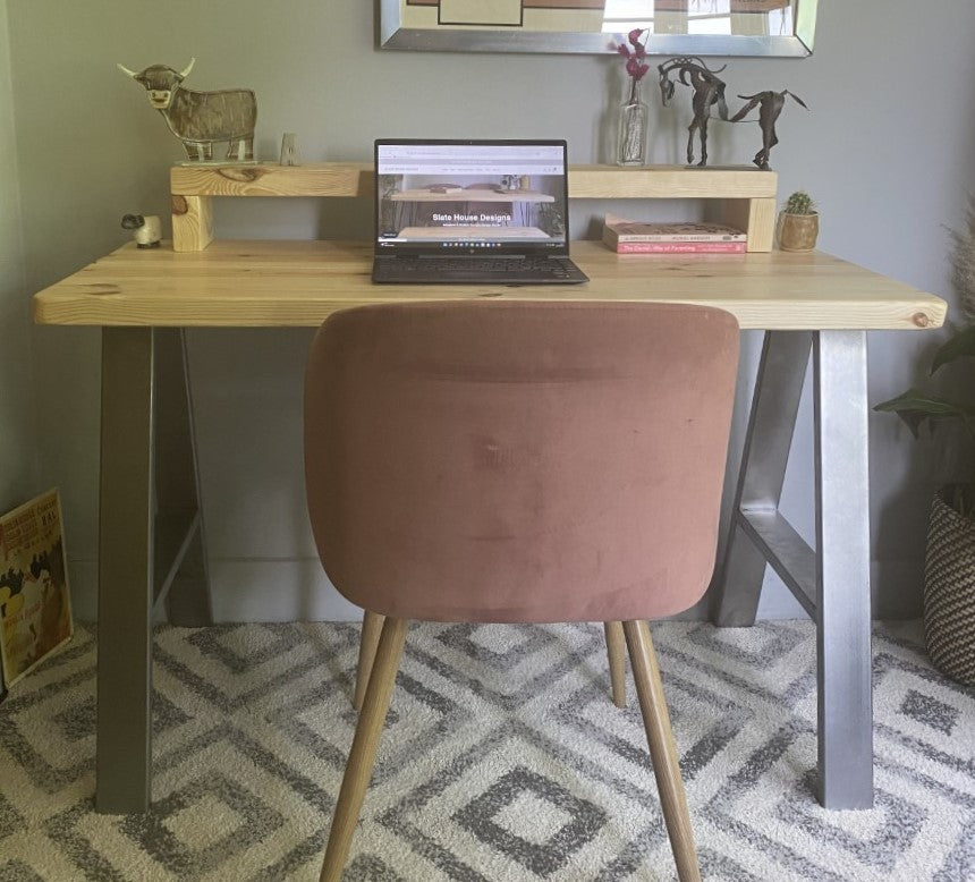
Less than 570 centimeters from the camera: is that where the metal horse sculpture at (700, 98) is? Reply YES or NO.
YES.
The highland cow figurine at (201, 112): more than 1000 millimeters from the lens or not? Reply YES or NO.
YES.
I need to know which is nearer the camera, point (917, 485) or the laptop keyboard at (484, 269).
The laptop keyboard at (484, 269).
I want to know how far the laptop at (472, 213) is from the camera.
Approx. 253.6 centimeters.
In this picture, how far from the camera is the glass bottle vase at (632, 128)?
Approx. 265.6 centimeters.
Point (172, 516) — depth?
Approx. 273.8 centimeters.
